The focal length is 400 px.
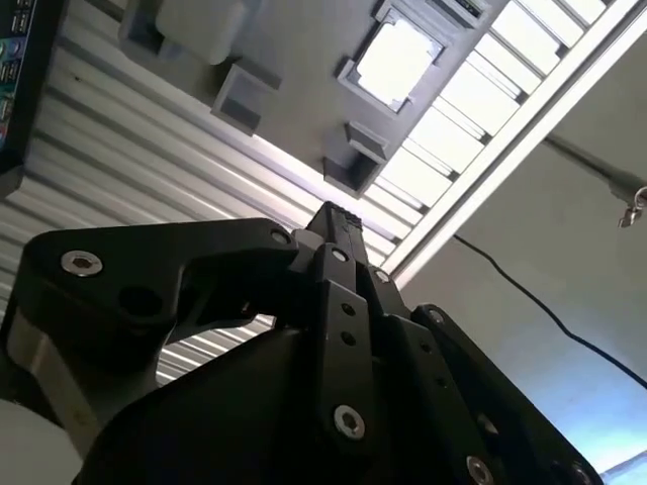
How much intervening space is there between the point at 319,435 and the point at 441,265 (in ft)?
4.612

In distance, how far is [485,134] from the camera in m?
0.332

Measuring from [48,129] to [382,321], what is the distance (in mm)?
345

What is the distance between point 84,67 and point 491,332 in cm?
162.8

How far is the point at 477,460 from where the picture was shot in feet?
0.215

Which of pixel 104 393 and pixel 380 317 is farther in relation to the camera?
pixel 380 317

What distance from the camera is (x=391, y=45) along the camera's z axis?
0.276 meters

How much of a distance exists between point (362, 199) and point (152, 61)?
7.87 inches

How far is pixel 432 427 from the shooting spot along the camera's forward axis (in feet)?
0.228

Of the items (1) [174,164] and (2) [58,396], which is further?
(1) [174,164]

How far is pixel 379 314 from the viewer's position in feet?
0.339

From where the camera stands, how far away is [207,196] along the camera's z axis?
357 mm

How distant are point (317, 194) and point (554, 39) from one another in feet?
0.711

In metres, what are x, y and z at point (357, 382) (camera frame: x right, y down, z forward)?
(0.006, 0.026, 0.073)

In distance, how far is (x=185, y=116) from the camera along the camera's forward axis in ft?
1.048

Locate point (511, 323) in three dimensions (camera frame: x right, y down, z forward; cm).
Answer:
(73.8, 32.2, 156.0)

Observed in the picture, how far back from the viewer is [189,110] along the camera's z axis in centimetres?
31.7

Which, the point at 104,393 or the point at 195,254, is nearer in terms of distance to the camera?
the point at 104,393

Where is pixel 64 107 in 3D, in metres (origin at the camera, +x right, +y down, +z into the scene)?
(-0.205, -0.107, 0.314)

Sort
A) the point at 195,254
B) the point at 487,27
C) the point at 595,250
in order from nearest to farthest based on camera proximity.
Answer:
the point at 195,254
the point at 487,27
the point at 595,250

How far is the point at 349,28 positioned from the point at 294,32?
0.039 meters

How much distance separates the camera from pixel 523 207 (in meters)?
1.281

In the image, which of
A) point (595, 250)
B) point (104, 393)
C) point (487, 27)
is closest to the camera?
point (104, 393)
